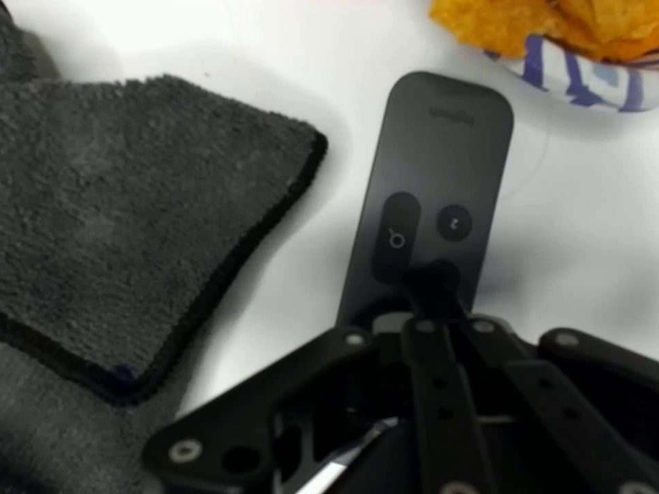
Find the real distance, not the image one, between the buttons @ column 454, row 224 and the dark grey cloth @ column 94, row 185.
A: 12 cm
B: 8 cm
A
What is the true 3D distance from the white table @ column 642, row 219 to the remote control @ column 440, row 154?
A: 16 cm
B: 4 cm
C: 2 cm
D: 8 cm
D
